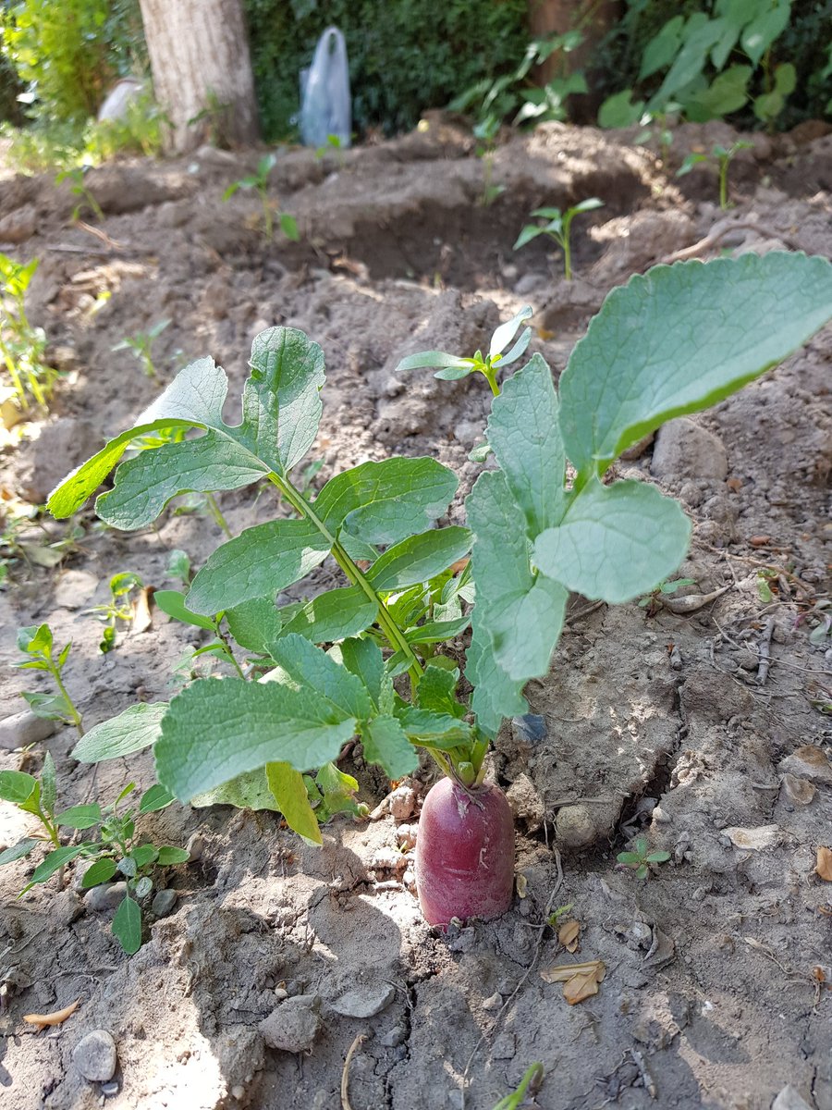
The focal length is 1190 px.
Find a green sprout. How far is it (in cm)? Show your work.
Pixel: (556, 228)
Edge pixels: (516, 250), (598, 199)
Span in pixels = √((598 - 516)² + (250 - 199)²) = 97 px
Physical span ≈ 7.8 cm
Depth = focal length × physical span / span in pixels = 1190 × 7.8 / 97 = 95.7 cm
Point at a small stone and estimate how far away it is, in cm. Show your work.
Pixel: (688, 451)
Edge pixels: (655, 444), (727, 462)
Span in pixels = √((727 - 655)² + (462 - 444)²) = 74 px
Physical span ≈ 4.4 cm
Depth = focal length × physical span / span in pixels = 1190 × 4.4 / 74 = 70.8 cm
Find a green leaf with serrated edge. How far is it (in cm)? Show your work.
Pixel: (510, 584)
Edge pixels: (486, 473), (534, 677)
Span in pixels = √((534 - 486)² + (677 - 473)²) = 210 px
Physical span ≈ 7.6 cm
Depth = focal length × physical span / span in pixels = 1190 × 7.6 / 210 = 43.1 cm
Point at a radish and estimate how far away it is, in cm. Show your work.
Pixel: (465, 853)
Edge pixels: (460, 919), (467, 788)
Span in pixels = √((467 - 460)² + (919 - 788)²) = 131 px
Physical span ≈ 5.5 cm
Depth = focal length × physical span / span in pixels = 1190 × 5.5 / 131 = 50.0 cm
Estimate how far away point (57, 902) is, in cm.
55.2
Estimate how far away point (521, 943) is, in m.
0.509
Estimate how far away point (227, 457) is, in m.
0.497
